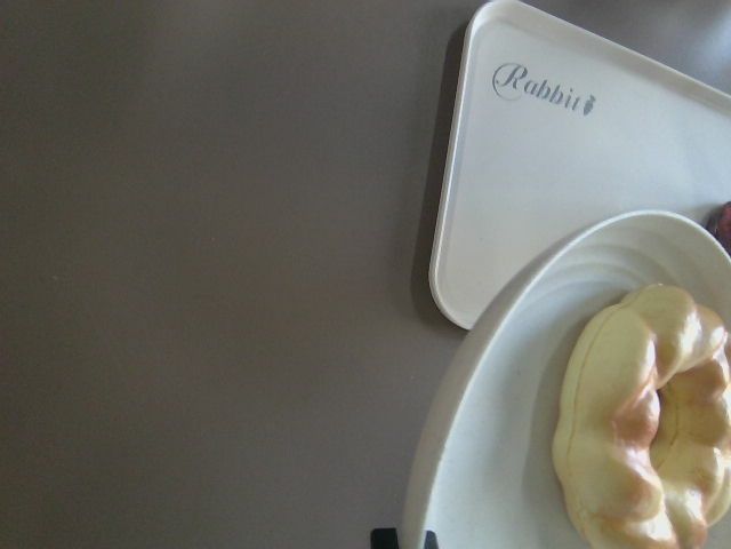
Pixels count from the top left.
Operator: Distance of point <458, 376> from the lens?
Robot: 15.3 centimetres
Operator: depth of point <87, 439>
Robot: 27.4 centimetres
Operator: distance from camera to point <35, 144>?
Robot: 27.2 centimetres
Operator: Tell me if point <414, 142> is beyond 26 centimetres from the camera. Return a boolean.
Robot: true
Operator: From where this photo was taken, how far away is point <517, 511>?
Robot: 19.0 centimetres
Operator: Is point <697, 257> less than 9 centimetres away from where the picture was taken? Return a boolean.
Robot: false
